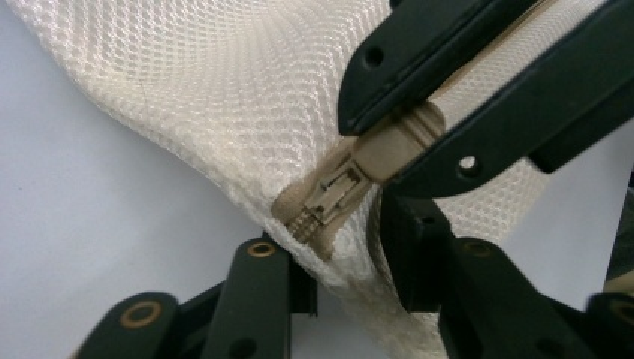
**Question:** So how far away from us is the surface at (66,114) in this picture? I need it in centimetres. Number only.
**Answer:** 10.6

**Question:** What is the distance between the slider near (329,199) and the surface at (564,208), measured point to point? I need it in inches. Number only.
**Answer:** 6.3

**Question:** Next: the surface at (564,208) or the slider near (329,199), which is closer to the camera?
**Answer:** slider near (329,199)

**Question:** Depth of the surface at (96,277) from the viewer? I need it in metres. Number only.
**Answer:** 0.089

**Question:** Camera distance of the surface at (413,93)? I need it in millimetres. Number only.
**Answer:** 51

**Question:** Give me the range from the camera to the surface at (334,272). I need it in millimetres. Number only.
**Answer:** 66

